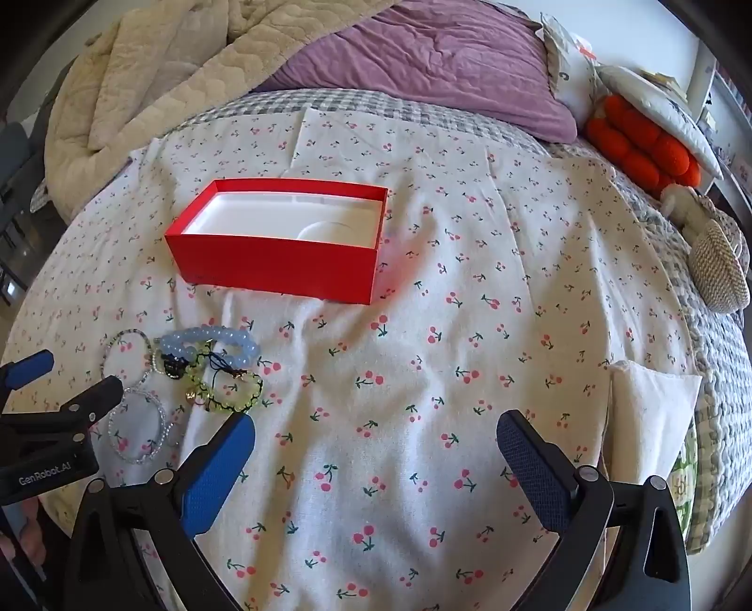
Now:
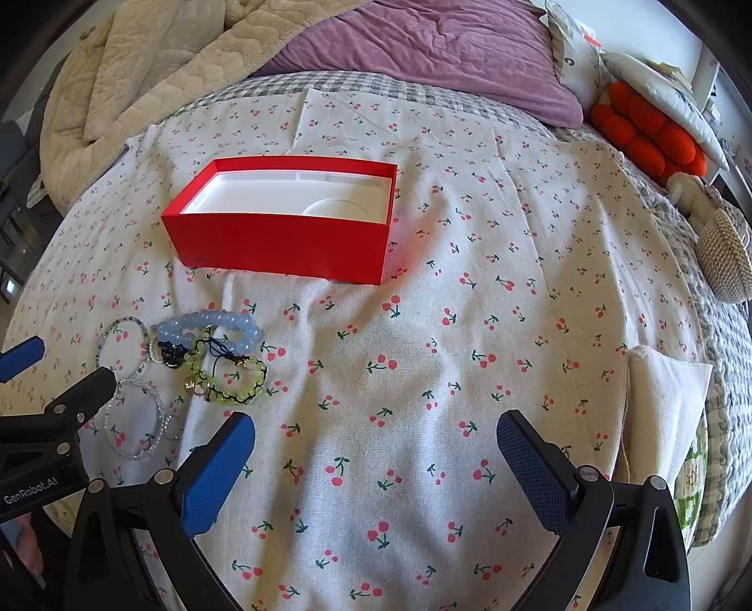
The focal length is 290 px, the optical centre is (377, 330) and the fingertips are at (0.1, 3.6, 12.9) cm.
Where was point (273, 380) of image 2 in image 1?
[269, 392]
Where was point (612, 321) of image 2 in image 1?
[596, 337]
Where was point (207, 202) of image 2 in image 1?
[207, 222]
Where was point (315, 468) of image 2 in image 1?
[306, 475]
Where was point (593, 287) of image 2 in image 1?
[579, 304]
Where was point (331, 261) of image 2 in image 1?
[324, 282]
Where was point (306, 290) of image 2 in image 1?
[300, 309]
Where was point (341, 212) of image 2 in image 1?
[334, 234]
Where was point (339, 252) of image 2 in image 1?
[331, 274]
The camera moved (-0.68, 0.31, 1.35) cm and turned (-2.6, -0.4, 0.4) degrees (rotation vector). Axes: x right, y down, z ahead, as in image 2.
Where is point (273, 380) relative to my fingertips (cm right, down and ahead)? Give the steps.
Same point in image 1: (269, 392)
Lens distortion: small
With the camera's turn undone = (269, 392) rotated by (2.6, 0.4, -0.4) degrees = (273, 379)
Shift in y = 379 − 380 = -1 px, too small to triangulate
Estimated depth ≈ 17.9 cm
Right of the camera ≈ -6.7 cm
Down from the camera ≈ 3.2 cm
From the fingertips = (right, down, depth) − fingertips = (-6.7, 3.2, 17.9) − (0.1, 3.6, 12.9) = (-6.8, -0.4, 5.0) cm
Between the fingers? no
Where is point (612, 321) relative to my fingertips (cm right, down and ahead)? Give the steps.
Same point in image 1: (596, 337)
Lens distortion: too large to triangulate
Estimated depth ≈ 18.6 cm
Right of the camera ≈ 19.9 cm
Down from the camera ≈ -0.8 cm
From the fingertips = (right, down, depth) − fingertips = (19.9, -0.8, 18.6) − (0.1, 3.6, 12.9) = (19.8, -4.4, 5.7) cm
Between the fingers? no
